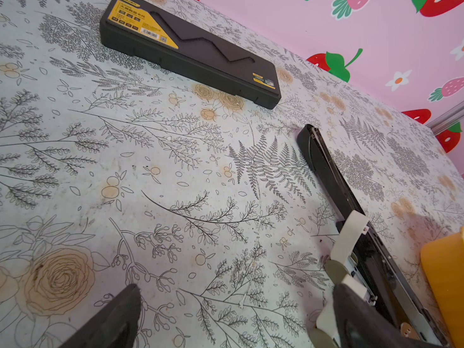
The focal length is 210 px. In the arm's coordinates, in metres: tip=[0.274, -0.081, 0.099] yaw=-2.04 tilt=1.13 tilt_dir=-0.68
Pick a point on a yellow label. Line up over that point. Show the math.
Yellow label: pixel (142, 22)
Spot straight below the gripper: (186, 313)
Gap right in the picture ≈ -0.104 m
Gap up in the picture ≈ 0.286 m
Picture right, in the arm's axes = (cos(yaw), sin(yaw)) = (cos(-2.04), sin(-2.04)) = (-0.452, -0.892)
Picture up, in the arm's axes = (-sin(yaw), cos(yaw)) = (0.892, -0.452)
Move = gap right × picture right + gap up × picture up = -0.104 × (-0.452, -0.892) + 0.286 × (0.892, -0.452) = (0.302, -0.037) m
New position = tip + move = (0.274, -0.081) + (0.302, -0.037) = (0.576, -0.118) m
Length of the move = √(0.302² + (-0.037)²) = 0.304 m
Lined up before the move (within 0.02 m)? 0.304 ≥ 0.02, so no
